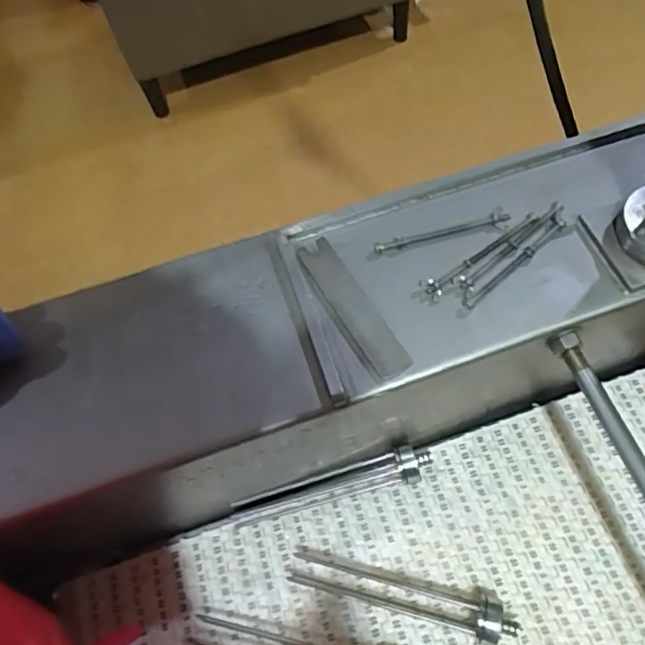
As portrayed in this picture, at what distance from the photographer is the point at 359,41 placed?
2321 millimetres

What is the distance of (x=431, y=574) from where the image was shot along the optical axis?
54.1 cm

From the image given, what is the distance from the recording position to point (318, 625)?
1.740ft

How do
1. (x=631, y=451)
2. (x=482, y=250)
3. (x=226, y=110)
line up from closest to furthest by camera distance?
(x=631, y=451) < (x=482, y=250) < (x=226, y=110)

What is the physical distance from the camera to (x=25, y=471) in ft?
1.546

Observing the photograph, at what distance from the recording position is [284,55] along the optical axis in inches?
92.15

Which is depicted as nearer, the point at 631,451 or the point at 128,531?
the point at 631,451

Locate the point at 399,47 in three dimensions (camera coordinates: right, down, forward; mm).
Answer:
(310, -1112, 2355)

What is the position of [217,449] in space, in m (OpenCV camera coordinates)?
(-0.081, 0.098, 0.466)

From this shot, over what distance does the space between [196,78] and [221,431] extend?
2084 millimetres

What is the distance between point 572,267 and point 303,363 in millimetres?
245

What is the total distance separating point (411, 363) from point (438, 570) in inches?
8.36

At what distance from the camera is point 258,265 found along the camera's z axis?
1.734ft

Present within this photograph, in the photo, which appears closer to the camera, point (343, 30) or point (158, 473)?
point (158, 473)

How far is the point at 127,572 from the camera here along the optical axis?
0.575 m

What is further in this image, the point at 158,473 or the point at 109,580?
the point at 109,580

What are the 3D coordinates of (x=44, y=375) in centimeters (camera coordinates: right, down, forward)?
(-22.8, 4.3, 50.2)

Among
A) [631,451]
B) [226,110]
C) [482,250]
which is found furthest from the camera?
[226,110]

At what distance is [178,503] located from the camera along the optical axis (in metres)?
0.536

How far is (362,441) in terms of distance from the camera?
0.577 metres

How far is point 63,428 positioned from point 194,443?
0.110 meters

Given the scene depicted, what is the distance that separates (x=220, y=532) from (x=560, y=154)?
19.14 inches

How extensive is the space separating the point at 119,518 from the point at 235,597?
12.8 centimetres
